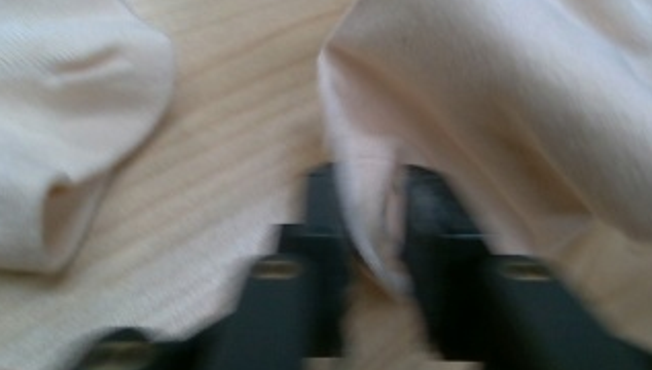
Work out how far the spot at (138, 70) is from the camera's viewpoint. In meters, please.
Around 0.116 m.
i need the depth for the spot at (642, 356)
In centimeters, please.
The spot at (642, 356) sits about 5.5 cm away.
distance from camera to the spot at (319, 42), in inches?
About 6.3 in.
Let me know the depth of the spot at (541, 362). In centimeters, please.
The depth is 5.4 cm.
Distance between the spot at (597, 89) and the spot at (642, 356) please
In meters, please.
Around 0.059 m, point to point.
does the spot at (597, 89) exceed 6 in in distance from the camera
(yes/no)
no
